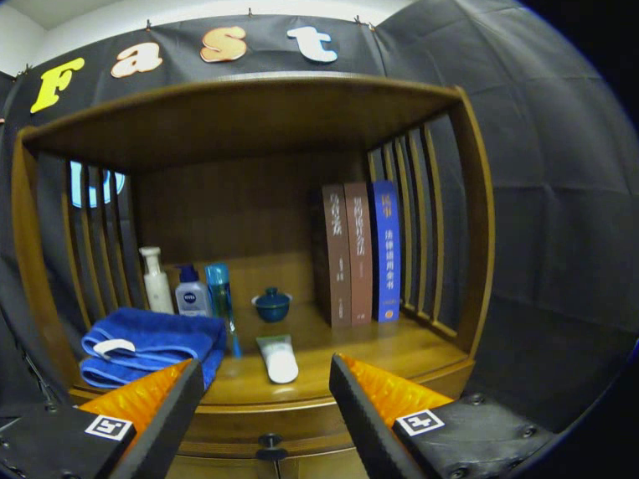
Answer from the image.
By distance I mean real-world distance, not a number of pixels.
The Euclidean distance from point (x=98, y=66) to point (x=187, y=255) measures 115.7 centimeters.
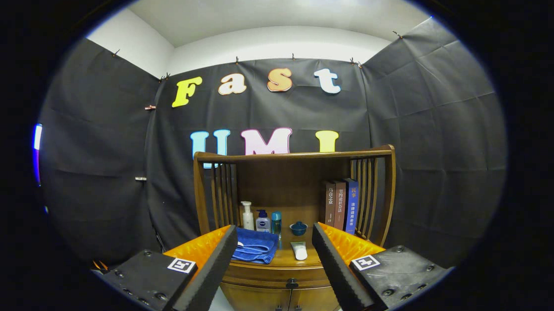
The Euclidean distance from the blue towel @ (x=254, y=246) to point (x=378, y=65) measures 163.2 centimeters.
